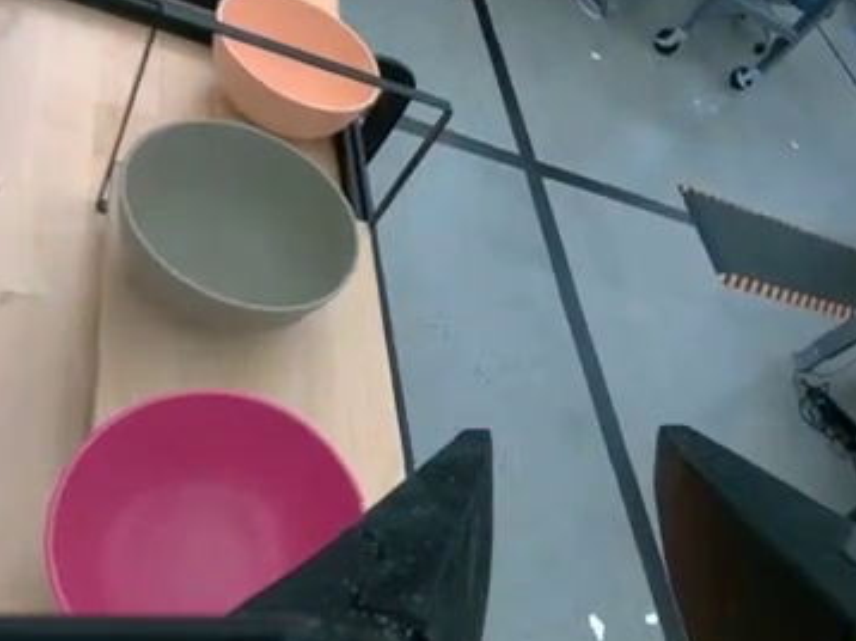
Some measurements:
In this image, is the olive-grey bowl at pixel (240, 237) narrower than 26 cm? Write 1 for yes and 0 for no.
1

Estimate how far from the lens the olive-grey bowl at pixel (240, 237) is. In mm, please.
539 mm

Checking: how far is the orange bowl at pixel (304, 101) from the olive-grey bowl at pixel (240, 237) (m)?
0.157 m

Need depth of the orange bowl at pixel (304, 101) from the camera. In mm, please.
635 mm

